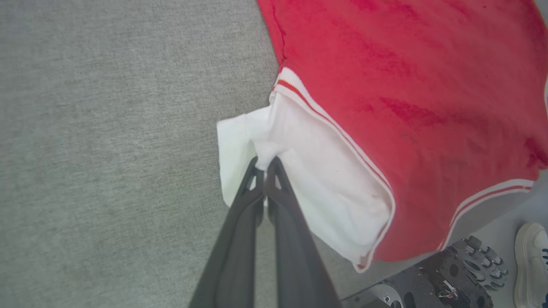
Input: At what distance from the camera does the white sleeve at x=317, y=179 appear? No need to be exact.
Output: about 13 centimeters
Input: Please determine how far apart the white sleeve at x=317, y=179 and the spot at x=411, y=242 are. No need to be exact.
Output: about 11 centimeters
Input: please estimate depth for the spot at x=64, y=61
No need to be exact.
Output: about 12 centimeters
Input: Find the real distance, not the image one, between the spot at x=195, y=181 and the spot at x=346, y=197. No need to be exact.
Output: about 9 centimeters
